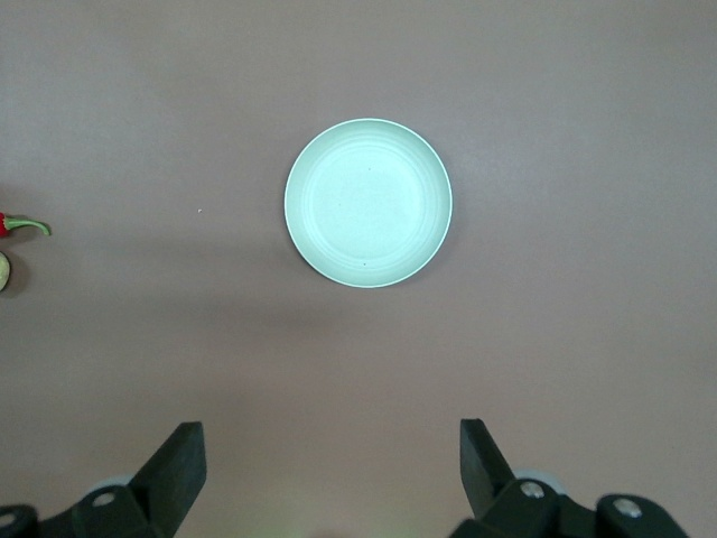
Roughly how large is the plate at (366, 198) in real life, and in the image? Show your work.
True span ~ 22.7 cm
Edge pixels: (368, 119), (368, 287)
Span in pixels = 287 - 119 = 168 px
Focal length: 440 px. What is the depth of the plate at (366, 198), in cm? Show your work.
Distance from the camera = focal length * true span / span in pixels = 440 * 22.7 / 168 = 59.5 cm
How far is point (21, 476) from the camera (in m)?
0.681
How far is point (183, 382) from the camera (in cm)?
65.0
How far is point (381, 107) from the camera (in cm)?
58.5
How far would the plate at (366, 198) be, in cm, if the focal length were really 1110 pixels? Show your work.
Distance from the camera = focal length * true span / span in pixels = 1110 * 22.7 / 168 = 150.0 cm
